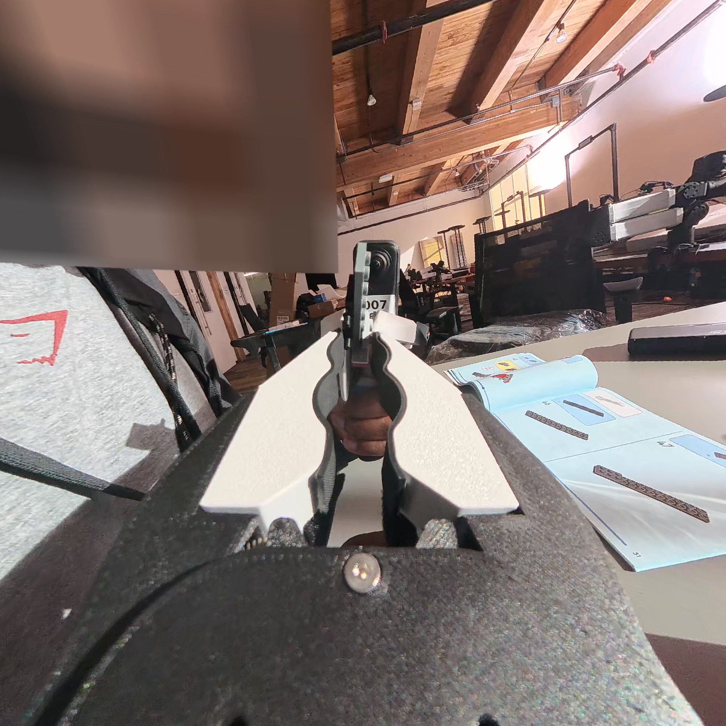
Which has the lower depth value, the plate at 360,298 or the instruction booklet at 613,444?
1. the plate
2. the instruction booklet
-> 1
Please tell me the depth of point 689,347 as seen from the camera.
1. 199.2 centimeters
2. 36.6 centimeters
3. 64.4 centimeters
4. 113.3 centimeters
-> 2
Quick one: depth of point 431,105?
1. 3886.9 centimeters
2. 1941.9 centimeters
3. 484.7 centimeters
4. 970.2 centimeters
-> 3
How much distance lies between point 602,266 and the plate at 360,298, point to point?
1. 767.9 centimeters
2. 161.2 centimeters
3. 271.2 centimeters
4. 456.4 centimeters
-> 2
